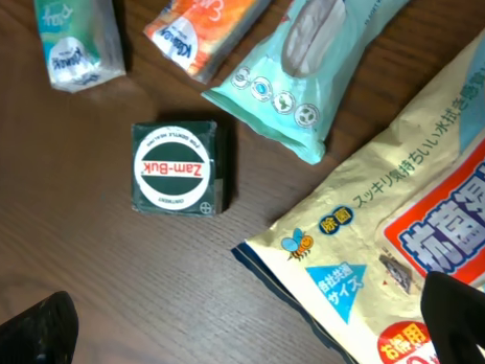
**Would turning the camera left swing it away from or toward the teal packet at <79, 37>?**
Toward.

**Which way should the teal packet at <79, 37> slide to get farther from the centre of the photo, left or right?**
Left.

